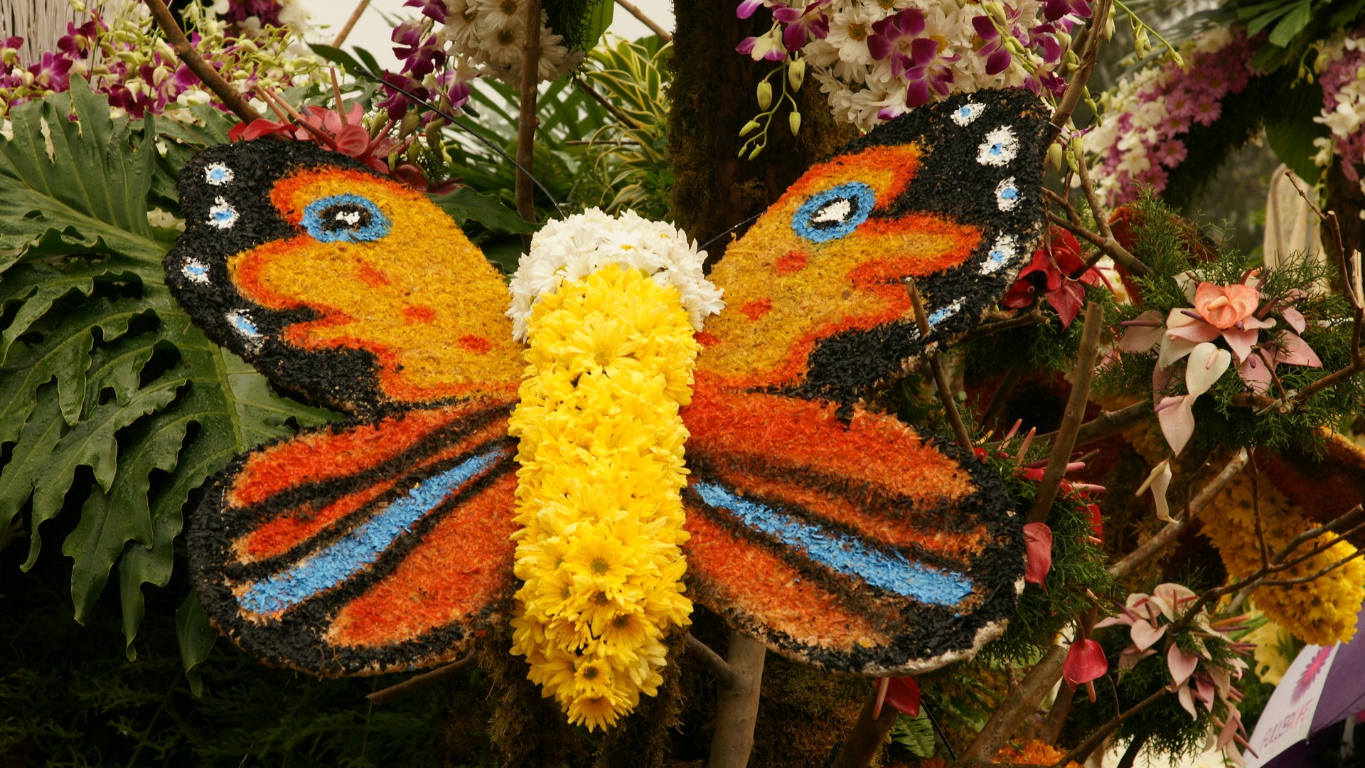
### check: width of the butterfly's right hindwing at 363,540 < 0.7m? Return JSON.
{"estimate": true}

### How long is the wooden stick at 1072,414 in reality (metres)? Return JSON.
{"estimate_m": 0.23}

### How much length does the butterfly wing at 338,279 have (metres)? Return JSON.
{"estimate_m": 0.43}

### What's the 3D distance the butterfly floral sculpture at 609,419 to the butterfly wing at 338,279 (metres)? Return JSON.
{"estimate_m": 0.42}

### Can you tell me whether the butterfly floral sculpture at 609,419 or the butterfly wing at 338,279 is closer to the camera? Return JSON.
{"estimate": "butterfly floral sculpture"}

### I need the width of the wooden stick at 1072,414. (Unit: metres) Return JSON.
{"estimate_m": 0.02}

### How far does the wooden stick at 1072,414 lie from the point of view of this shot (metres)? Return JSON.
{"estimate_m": 1.69}

